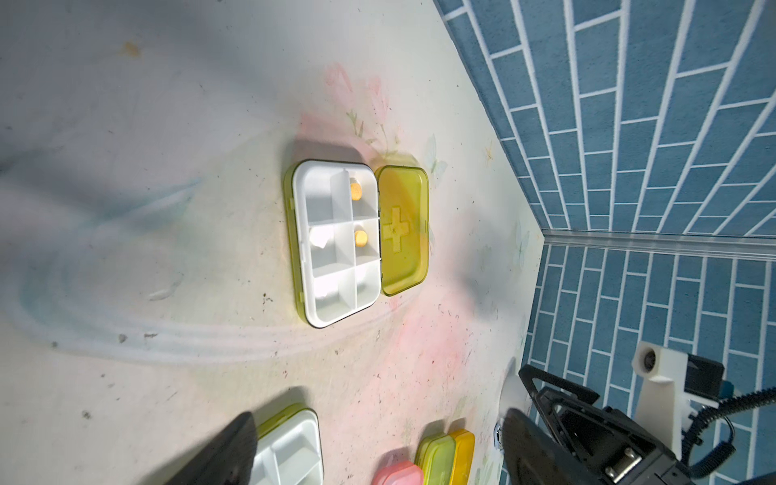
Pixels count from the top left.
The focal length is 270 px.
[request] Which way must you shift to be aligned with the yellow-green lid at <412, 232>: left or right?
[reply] right
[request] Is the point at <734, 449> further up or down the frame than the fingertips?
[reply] down
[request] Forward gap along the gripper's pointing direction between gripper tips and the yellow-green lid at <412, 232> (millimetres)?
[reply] 181 mm
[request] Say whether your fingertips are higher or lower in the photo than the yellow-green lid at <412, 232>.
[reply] lower
